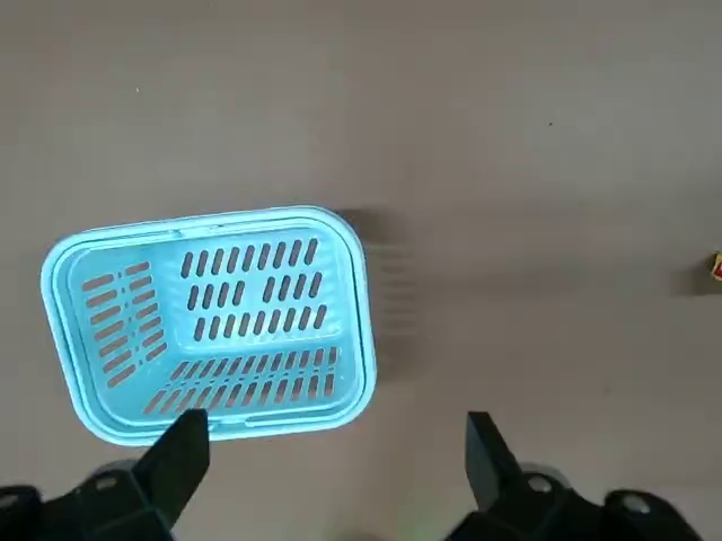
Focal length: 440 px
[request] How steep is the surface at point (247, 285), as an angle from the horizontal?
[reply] 4 deg
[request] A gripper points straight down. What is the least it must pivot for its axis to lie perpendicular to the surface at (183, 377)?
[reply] 86 deg
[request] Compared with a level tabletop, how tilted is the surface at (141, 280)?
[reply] 84 deg
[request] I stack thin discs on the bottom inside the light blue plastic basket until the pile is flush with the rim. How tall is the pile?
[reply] 17.8 cm
